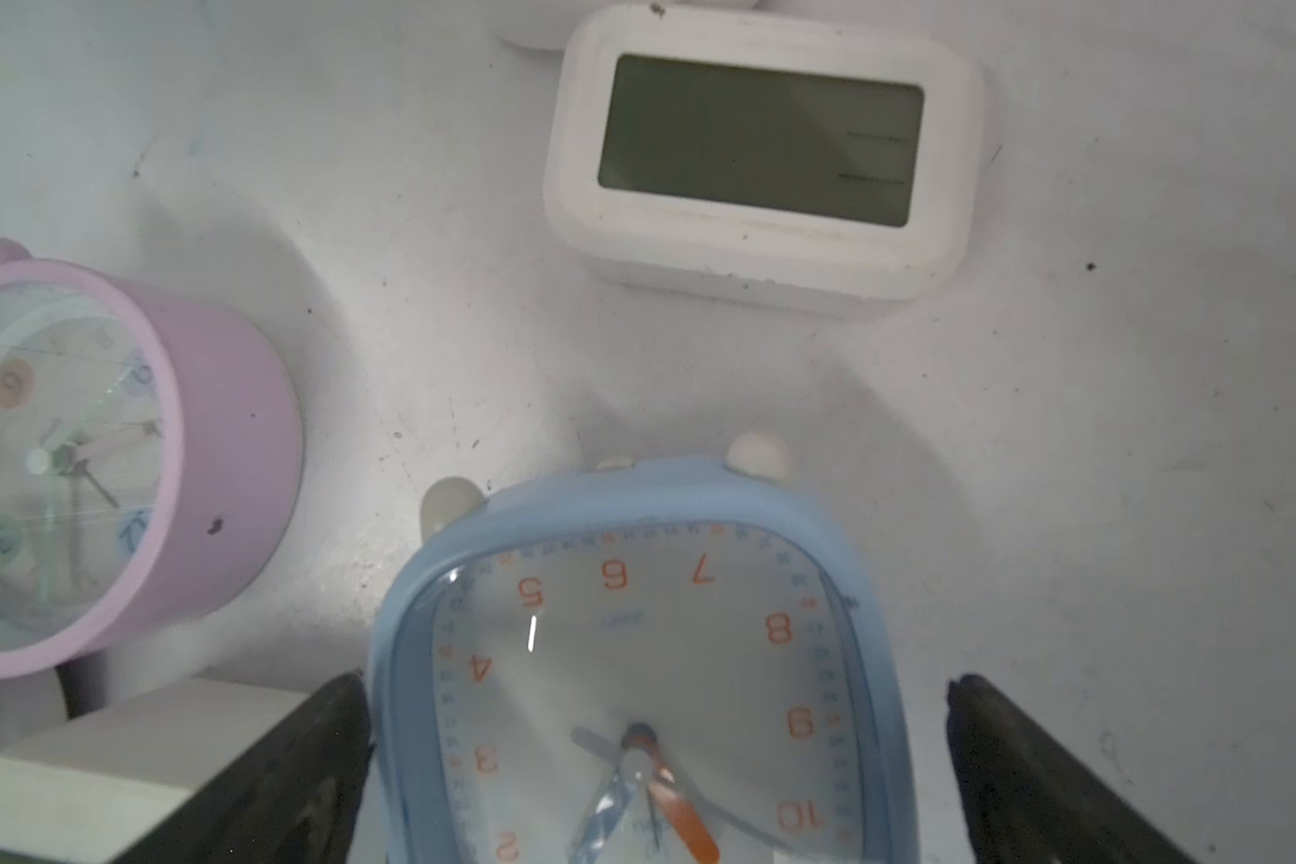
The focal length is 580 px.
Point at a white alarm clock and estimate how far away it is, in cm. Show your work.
Pixel: (762, 149)
Edges: (552, 127), (974, 189)
Size in the image = sqrt((974 - 552)^2 + (189 - 127)^2) = 427 px
Actual size ≈ 9.0 cm
Depth = focal length * actual size / size in the image = 580 * 9.0 / 427 = 12.2 cm
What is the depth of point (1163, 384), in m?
0.137
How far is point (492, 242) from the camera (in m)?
0.154
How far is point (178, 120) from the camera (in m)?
0.166
